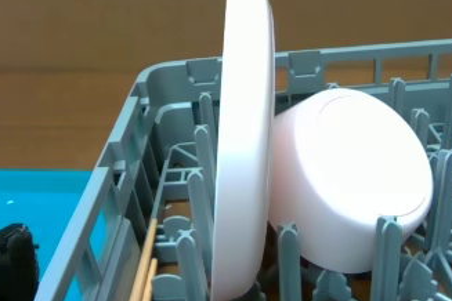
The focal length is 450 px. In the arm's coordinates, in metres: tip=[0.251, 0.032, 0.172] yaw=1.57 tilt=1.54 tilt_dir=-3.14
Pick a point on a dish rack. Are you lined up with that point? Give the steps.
Dish rack: pixel (433, 55)
Where the gripper would land, going straight down: below the image
Error right in the image ≈ 0.156 m
Error up in the image ≈ 0.301 m
Image right, in the arm's axes = (cos(yaw), sin(yaw)) = (cos(1.57), sin(1.57)) = (0.001, 1.000)
Image up, in the arm's axes = (-sin(yaw), cos(yaw)) = (-1.000, 0.001)
Move = error right × image right + error up × image up = 0.156 × (0.001, 1.000) + 0.301 × (-1.000, 0.001) = (-0.301, 0.156) m
Target = tip + move = (0.251, 0.032) + (-0.301, 0.156) = (-0.050, 0.188) m
Distance to move = √((-0.301)² + 0.156²) = 0.339 m
Lined up (within 0.02 m)? 0.339 ≥ 0.02, so no
